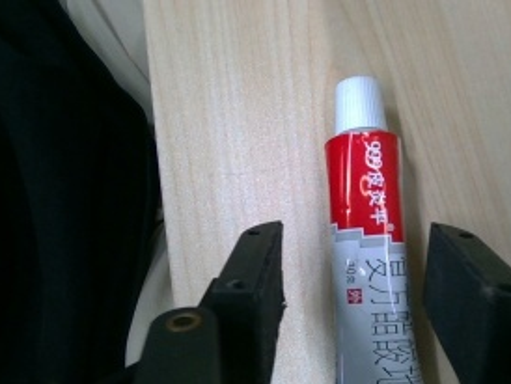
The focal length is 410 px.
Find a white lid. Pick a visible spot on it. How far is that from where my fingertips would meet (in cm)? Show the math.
Where the fingertips would meet: pixel (346, 254), depth ≈ 11.2 cm
White lid: pixel (357, 101), depth ≈ 11.4 cm
Ahead = object depth - fingertip depth = 11.4 - 11.2 = 0.2 cm
Right of the fingertips ≈ 0.3 cm
Down from the fingertips ≈ -4.3 cm
Total distance = √(ahead² + right² + down²) = √(0.2² + 0.3² + (-4.3)²) = 4.3 cm
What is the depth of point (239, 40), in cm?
14.7
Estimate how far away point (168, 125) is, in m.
0.147
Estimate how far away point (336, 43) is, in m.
0.138
